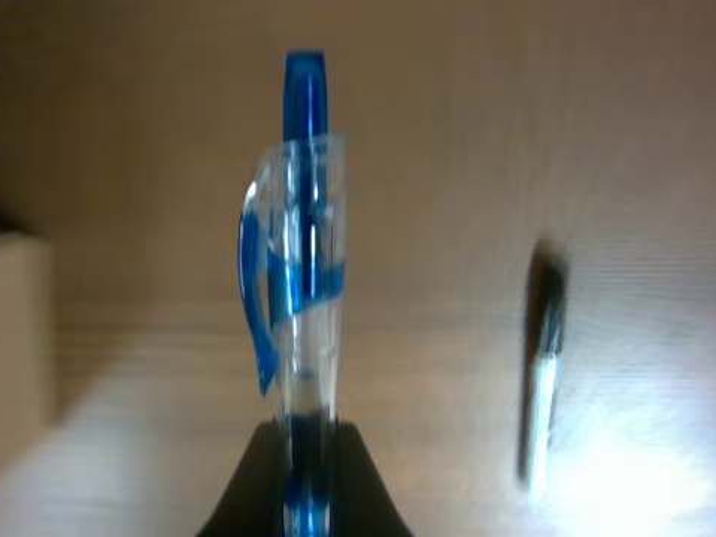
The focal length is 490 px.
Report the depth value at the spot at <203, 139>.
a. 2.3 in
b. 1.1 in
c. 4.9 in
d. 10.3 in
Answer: d
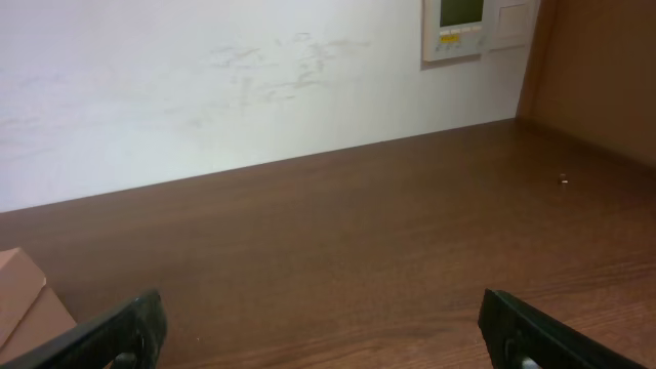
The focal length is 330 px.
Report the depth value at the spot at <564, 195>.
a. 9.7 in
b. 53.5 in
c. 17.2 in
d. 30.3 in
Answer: c
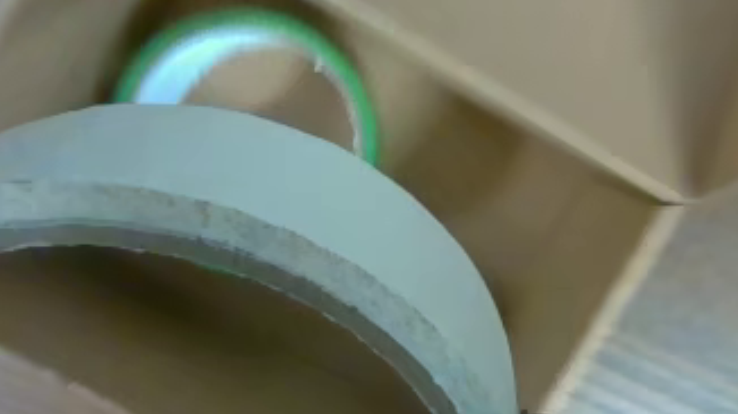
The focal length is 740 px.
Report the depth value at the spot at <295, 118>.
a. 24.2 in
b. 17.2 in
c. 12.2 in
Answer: c
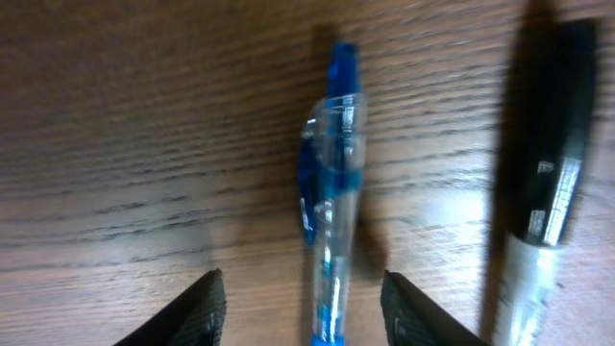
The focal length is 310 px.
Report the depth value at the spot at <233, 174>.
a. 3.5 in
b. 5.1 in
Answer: a
